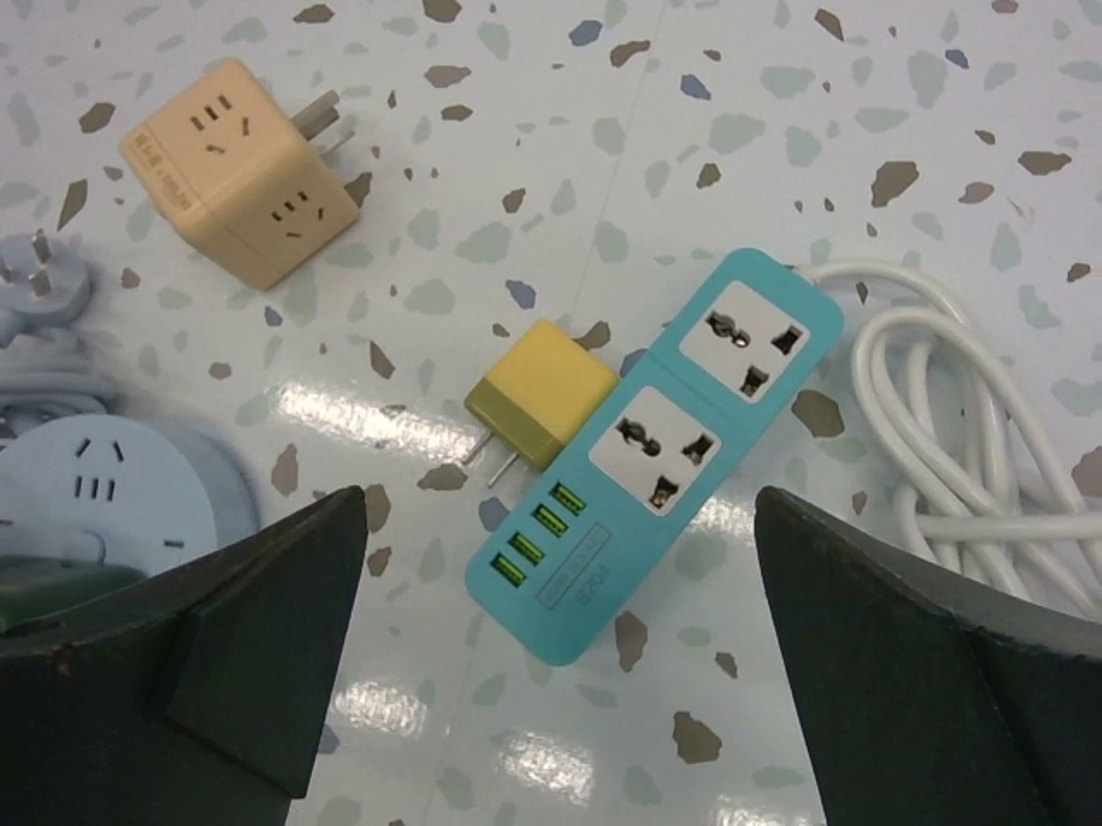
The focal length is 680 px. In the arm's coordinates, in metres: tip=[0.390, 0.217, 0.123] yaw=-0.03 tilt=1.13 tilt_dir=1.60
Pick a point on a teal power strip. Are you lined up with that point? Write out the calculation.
Teal power strip: at (560, 567)
Spot straight below the gripper: (589, 536)
Offset right in the picture ≈ -0.010 m
Offset up in the picture ≈ -0.009 m
Picture right, in the arm's axes = (cos(yaw), sin(yaw)) = (cos(-0.03), sin(-0.03)) = (1.000, -0.030)
Picture up, in the arm's axes = (-sin(yaw), cos(yaw)) = (0.030, 1.000)
Move = offset right · picture right + offset up · picture up = -0.010 · (1.000, -0.030) + (-0.009) · (0.030, 1.000) = (-0.010, -0.009) m
Target = tip + move = (0.390, 0.217) + (-0.010, -0.009) = (0.380, 0.208) m
Length of the move = √((-0.010)² + (-0.009)²) = 0.013 m
Lined up (within 0.02 m)? 0.013 < 0.02, so yes
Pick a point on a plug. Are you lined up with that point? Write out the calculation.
Plug: at (231, 167)
Spot straight below the gripper: (589, 536)
Offset right in the picture ≈ -0.124 m
Offset up in the picture ≈ 0.128 m
Picture right, in the arm's axes = (cos(yaw), sin(yaw)) = (cos(-0.03), sin(-0.03)) = (1.000, -0.030)
Picture up, in the arm's axes = (-sin(yaw), cos(yaw)) = (0.030, 1.000)
Move = offset right · picture right + offset up · picture up = -0.124 · (1.000, -0.030) + 0.128 · (0.030, 1.000) = (-0.120, 0.132) m
Target = tip + move = (0.390, 0.217) + (-0.120, 0.132) = (0.270, 0.349) m
Length of the move = √((-0.120)² + 0.132²) = 0.178 m
Lined up (within 0.02 m)? 0.178 ≥ 0.02, so no
